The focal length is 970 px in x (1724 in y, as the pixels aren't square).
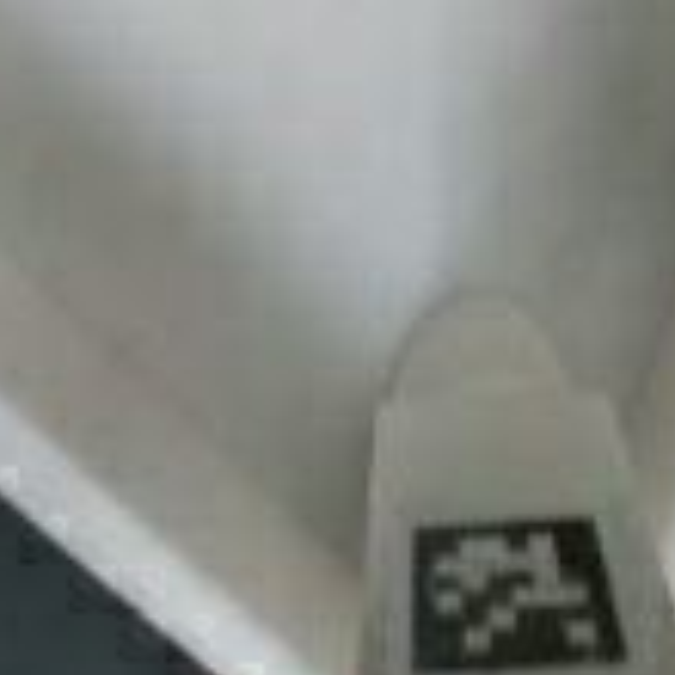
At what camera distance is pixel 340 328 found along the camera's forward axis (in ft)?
0.492

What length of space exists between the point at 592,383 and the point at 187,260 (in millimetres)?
63

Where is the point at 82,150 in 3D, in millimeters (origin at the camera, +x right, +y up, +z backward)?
(-36, 15, -147)

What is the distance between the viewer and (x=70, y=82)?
146mm

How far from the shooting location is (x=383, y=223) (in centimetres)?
14.7

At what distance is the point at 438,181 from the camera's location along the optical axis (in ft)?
0.480

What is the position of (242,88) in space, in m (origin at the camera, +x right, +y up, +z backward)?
(-0.013, 0.020, -0.145)

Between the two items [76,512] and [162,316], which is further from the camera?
[162,316]

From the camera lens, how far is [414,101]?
14.5 cm

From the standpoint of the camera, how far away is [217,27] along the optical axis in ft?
0.473

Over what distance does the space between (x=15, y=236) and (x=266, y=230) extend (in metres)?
0.036

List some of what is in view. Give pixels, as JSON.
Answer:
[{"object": "leg", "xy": [524, 598]}]

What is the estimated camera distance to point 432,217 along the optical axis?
14.7 cm

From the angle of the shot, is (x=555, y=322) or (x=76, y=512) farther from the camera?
(x=555, y=322)

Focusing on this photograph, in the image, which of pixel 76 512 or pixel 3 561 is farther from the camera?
pixel 3 561

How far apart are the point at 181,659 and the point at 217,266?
4.0 cm

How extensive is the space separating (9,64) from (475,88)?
2.59 inches

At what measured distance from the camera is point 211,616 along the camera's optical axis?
0.417 ft
